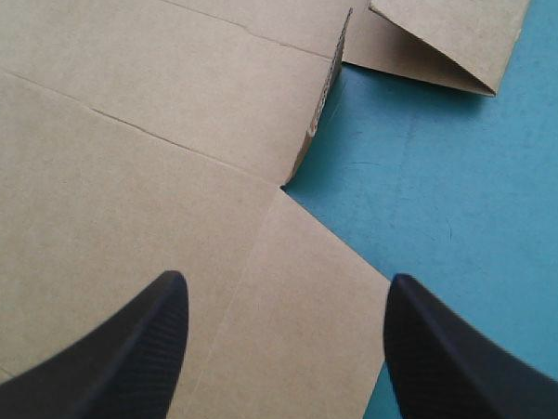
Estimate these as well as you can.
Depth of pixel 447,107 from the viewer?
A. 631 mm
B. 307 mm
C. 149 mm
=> B
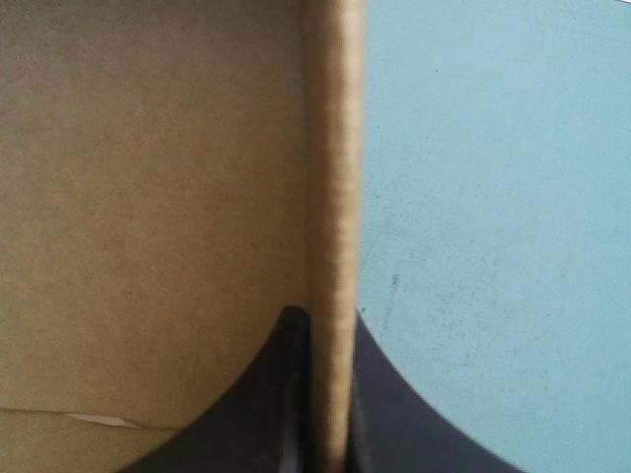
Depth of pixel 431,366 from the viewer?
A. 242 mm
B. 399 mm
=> B
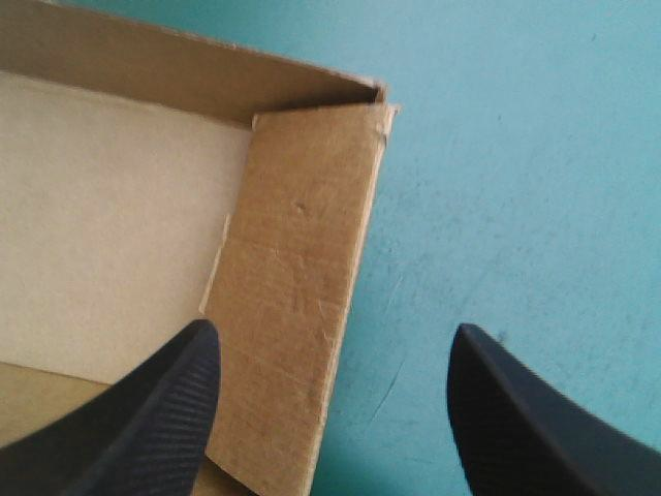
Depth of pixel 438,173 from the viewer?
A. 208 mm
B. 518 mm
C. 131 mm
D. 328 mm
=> D
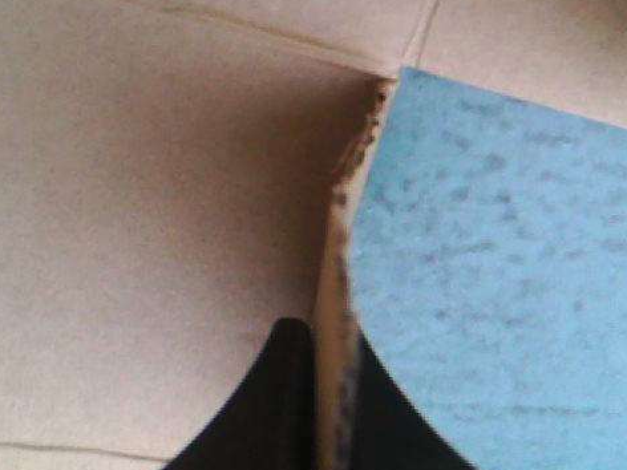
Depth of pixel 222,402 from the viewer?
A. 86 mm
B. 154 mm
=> B
